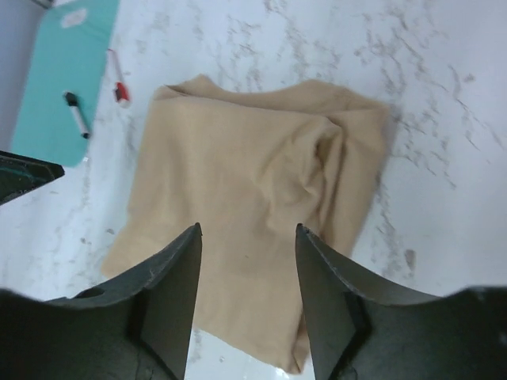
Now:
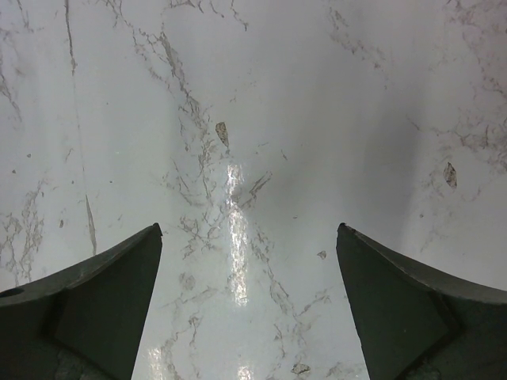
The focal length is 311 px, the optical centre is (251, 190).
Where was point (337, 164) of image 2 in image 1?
out of view
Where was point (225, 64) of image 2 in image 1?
[427, 208]
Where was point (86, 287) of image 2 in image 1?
on the gripper
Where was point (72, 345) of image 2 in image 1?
on the gripper
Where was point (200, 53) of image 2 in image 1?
[406, 194]
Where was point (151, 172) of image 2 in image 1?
hidden
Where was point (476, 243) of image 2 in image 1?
out of view
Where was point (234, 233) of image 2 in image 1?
hidden
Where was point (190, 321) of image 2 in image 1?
out of view
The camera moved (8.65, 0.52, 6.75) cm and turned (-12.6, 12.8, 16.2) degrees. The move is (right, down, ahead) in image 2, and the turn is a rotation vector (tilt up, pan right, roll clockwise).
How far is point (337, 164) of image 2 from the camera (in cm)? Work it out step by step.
Match in image 1: out of view, so can't triangulate
Estimated depth ≈ 17.5 cm
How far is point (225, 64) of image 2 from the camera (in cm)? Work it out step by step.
Match in image 1: (427, 208)
Lens distortion: small
With the camera's turn undone = (427, 208) rotated by (12.6, -12.8, -16.2) degrees = (337, 104)
Shift in x = 337 − 225 = 112 px
Pixels from centre = 337 − 251 = 86 px
Depth = (focal length × move right − pixels from centre × move ahead) ÷ shift = (311 × 8.65 − 86 × 6.75) ÷ 112 = (2690.15 − 580.5) ÷ 112 = 2109.65 ÷ 112 = 18.8 cm
